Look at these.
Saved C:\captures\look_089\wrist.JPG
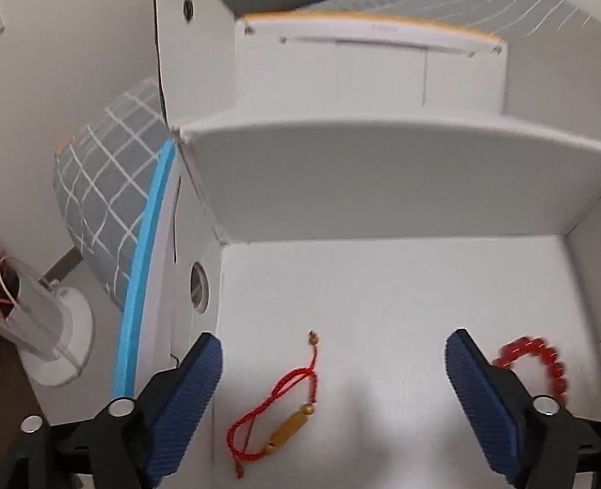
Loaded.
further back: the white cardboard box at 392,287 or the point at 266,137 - The white cardboard box at 392,287.
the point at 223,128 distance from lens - 7 in.
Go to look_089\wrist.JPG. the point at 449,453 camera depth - 8 in.
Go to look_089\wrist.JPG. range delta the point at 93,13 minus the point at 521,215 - 12 in.
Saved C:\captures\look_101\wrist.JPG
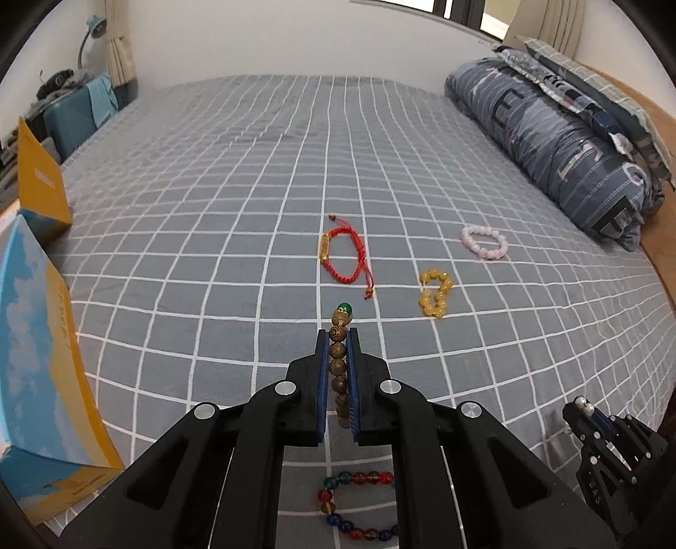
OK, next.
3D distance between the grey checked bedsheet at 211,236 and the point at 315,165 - 9 in.
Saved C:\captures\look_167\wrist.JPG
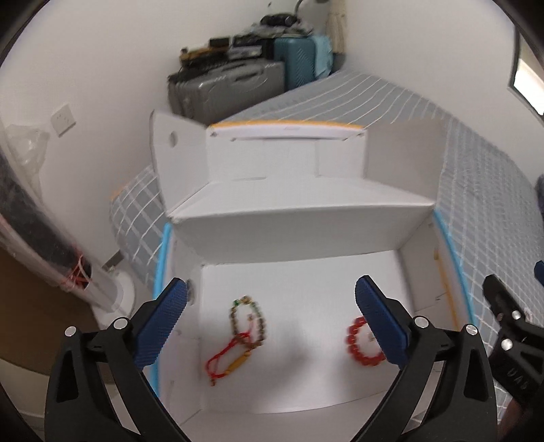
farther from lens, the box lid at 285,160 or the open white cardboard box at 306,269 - The box lid.
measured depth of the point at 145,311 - 3 in.
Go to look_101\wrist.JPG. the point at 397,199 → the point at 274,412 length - 13 in.
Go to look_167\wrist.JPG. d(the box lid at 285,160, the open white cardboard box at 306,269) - 9 in.
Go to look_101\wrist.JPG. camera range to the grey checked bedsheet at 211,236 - 10 in.
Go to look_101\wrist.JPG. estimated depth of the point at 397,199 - 14 in.
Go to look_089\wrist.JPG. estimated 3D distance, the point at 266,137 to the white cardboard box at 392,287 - 6 in.
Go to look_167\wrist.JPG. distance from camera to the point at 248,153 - 16 in.
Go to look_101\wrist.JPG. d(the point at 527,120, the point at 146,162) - 38 in.
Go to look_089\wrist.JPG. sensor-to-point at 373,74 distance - 15 in.
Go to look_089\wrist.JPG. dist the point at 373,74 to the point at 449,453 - 15 in.
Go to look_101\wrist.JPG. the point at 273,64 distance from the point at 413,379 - 45 in.
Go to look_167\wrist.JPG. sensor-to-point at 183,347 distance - 7 in.
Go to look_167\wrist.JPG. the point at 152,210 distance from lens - 14 in.
